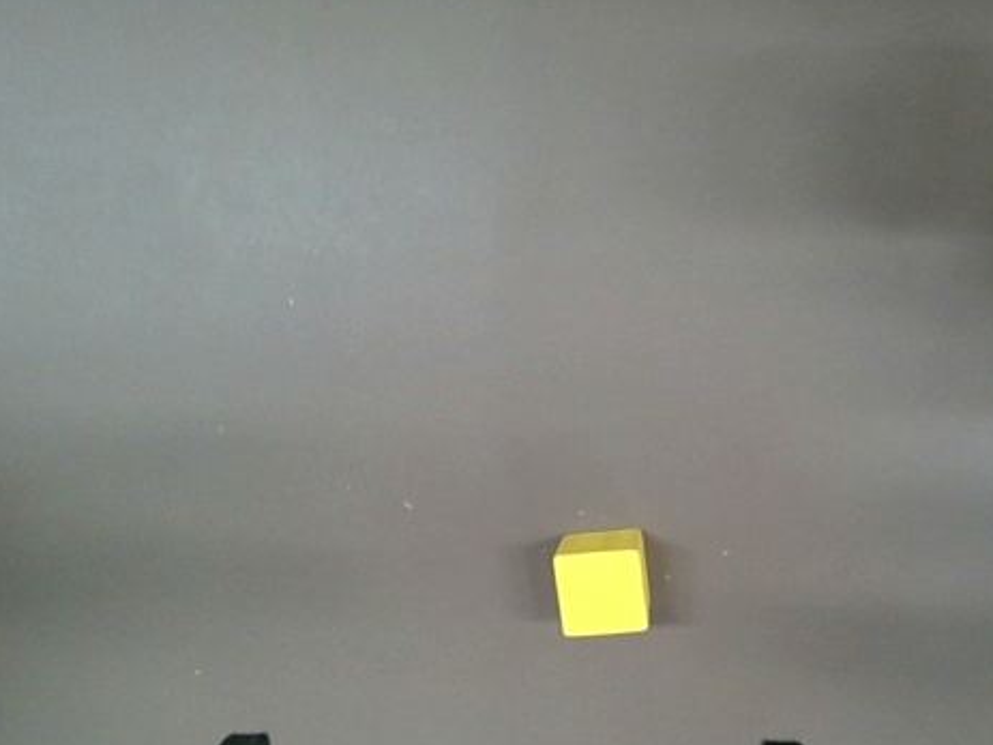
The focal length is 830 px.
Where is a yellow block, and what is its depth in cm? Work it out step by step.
Location: (601, 585)
Opposite edges: (597, 530), (606, 635)
Span in the image = √((606 - 597)² + (635 - 530)²) = 105 px
True span ≈ 6.2 cm
Depth = focal length · true span / span in the image = 830 · 6.2 / 105 = 49.0 cm
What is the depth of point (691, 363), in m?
0.492
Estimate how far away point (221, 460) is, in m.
0.536
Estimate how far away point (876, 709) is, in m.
0.517
